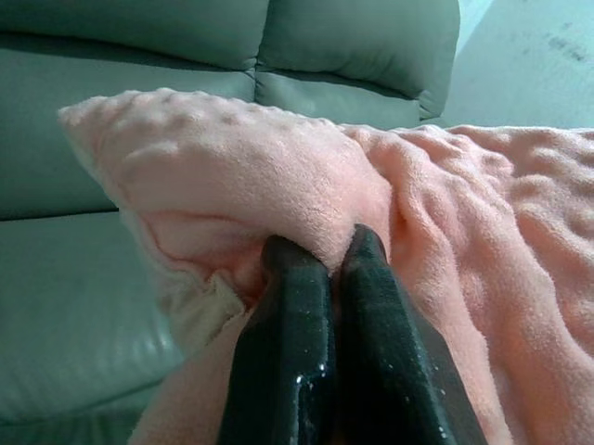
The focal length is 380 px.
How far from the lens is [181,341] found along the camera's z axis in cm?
12.0

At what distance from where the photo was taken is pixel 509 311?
0.099 m

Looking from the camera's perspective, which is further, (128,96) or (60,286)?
(60,286)

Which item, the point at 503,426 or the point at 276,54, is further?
the point at 276,54

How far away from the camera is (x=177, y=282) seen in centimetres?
12.2

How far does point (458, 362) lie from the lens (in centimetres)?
8.4

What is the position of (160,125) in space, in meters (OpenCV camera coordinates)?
(-0.050, -0.035, 0.131)

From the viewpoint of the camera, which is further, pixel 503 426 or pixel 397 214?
pixel 397 214

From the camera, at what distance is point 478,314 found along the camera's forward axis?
3.98 inches

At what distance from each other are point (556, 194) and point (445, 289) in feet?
0.258

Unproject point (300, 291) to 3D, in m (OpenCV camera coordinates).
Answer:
(0.000, 0.012, 0.069)

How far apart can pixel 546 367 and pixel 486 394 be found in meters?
0.018

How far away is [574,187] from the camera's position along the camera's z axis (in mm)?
143

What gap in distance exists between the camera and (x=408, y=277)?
10.2 centimetres

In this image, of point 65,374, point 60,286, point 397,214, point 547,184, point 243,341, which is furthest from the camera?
point 60,286

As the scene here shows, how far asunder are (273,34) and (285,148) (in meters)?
0.754

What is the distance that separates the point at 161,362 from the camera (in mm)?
452

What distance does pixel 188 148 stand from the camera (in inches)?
4.39

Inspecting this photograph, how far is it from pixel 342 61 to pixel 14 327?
79.7 centimetres

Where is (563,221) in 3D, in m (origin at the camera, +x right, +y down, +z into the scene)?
(0.090, -0.001, 0.128)

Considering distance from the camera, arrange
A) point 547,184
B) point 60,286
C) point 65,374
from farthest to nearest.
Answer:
point 60,286 → point 65,374 → point 547,184

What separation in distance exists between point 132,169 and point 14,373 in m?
0.394

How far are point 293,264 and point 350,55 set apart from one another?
2.950ft
